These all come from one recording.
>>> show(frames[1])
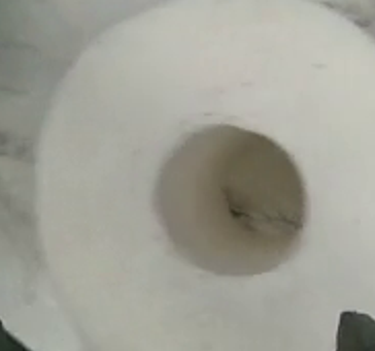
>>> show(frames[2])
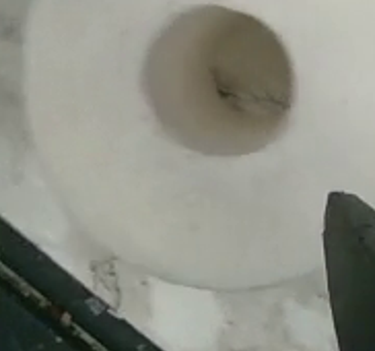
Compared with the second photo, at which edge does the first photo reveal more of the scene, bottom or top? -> top
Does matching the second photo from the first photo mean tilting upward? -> no
